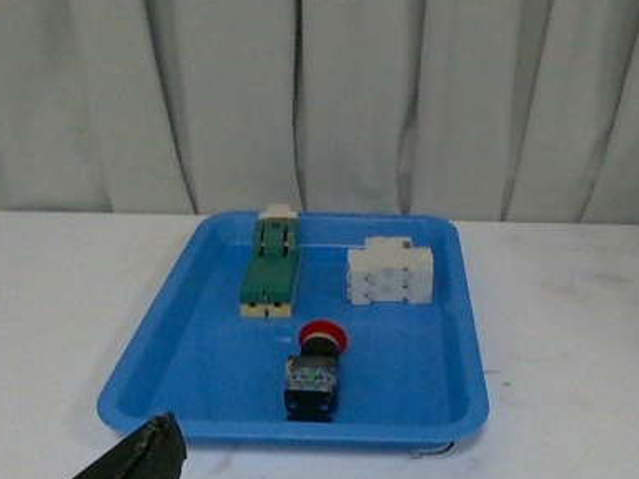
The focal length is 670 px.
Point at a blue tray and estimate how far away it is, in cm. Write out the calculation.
Pixel: (198, 356)
Opposite edges: (143, 320), (477, 338)
Size in the image = √((477 - 143)² + (338 - 320)²) = 334 px
Actual size ≈ 26.5 cm
Distance = focal length × actual size / size in the image = 670 × 26.5 / 334 = 53.2 cm
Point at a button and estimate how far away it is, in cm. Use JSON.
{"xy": [317, 371], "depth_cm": 47.4}
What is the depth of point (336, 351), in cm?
50.7
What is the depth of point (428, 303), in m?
0.616
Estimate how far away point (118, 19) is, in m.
0.623
